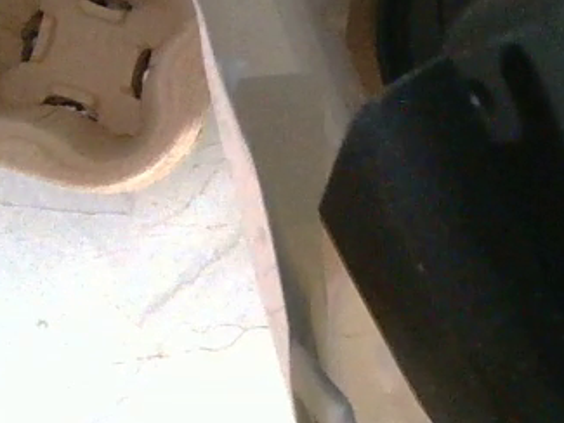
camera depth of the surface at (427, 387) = 8.6 centimetres
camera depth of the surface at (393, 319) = 8.3 centimetres
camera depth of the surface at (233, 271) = 31.9 centimetres
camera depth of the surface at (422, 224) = 6.3 centimetres
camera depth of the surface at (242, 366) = 32.0 centimetres
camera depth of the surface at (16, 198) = 31.3 centimetres
